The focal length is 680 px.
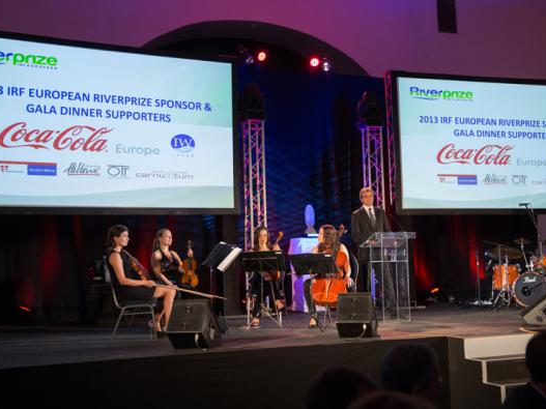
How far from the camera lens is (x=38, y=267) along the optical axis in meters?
8.24

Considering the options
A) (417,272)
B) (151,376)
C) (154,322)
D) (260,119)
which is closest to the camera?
(151,376)

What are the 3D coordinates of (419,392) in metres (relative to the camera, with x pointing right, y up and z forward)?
(0.47, -0.60, 2.16)

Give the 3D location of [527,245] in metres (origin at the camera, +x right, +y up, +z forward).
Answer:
(4.13, -0.67, 10.95)

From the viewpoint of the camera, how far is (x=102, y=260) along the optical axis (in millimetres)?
8007

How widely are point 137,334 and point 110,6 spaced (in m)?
4.95

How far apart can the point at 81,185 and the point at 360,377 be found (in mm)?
6457

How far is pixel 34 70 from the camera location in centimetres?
747

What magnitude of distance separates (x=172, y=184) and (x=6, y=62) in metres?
2.26

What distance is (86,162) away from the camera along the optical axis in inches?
302

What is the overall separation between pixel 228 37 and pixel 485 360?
7.02 metres

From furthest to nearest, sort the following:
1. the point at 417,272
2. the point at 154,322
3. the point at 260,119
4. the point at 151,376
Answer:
the point at 417,272 → the point at 260,119 → the point at 154,322 → the point at 151,376

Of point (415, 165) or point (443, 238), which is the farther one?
point (443, 238)

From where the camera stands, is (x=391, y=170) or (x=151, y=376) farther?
(x=391, y=170)

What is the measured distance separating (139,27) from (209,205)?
2992 millimetres

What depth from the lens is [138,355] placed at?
468 centimetres

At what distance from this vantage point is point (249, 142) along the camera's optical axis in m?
9.01

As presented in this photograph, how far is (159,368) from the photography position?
4551 mm

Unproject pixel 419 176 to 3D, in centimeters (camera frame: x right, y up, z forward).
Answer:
(196, 37, 906)

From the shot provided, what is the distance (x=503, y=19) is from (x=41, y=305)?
8.73 m

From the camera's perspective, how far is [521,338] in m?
5.53

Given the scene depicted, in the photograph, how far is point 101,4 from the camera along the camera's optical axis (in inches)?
366

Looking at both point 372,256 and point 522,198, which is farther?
point 522,198
